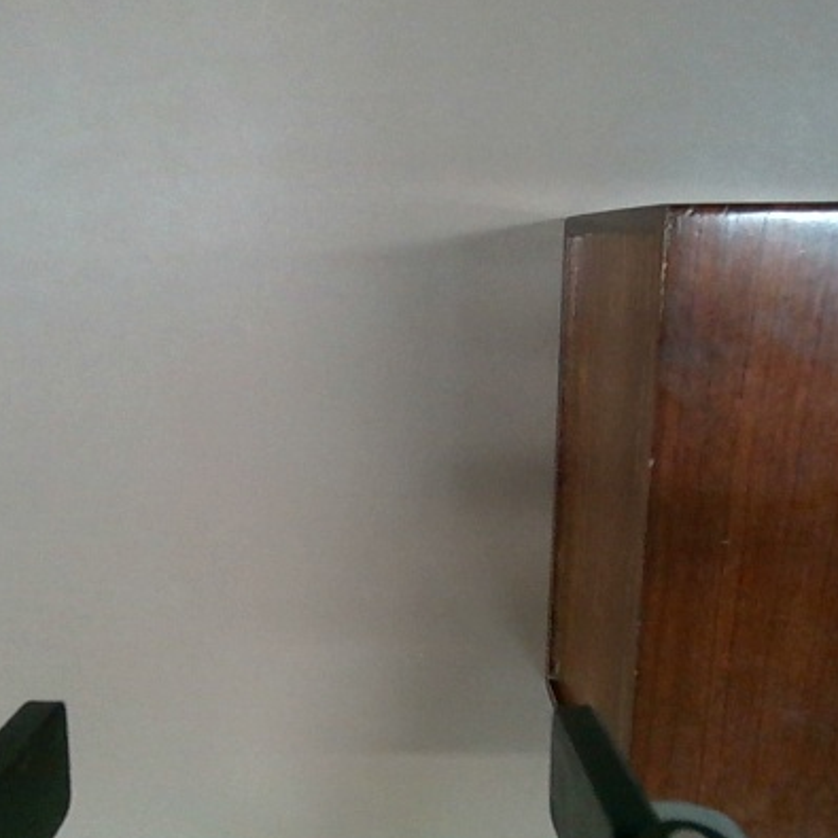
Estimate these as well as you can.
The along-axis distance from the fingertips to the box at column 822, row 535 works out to 216 millimetres.
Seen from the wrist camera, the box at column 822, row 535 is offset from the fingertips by 224 millimetres to the right.
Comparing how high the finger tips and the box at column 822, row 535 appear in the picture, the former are lower.
